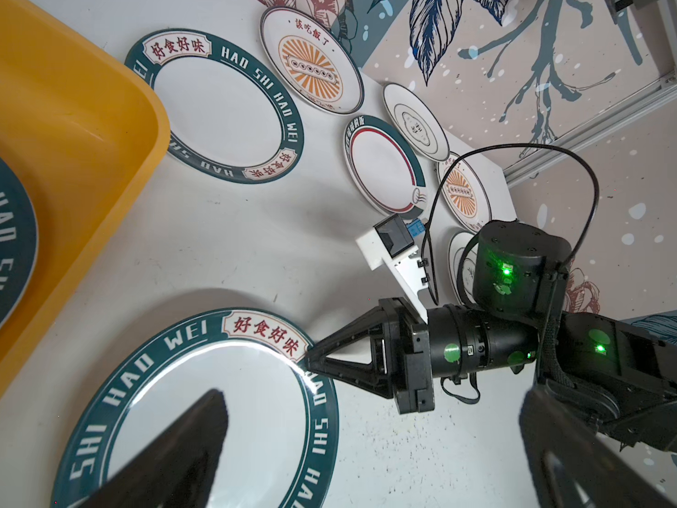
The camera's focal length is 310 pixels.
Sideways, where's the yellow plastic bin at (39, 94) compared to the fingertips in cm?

24.5 cm left

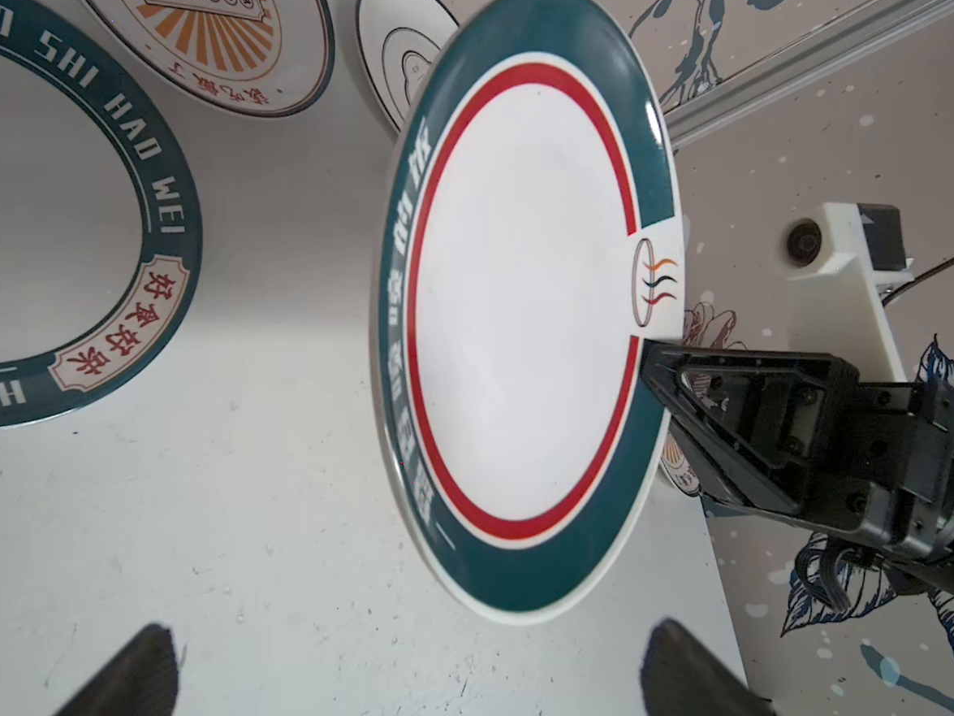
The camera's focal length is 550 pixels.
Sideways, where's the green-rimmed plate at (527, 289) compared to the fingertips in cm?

4.0 cm right

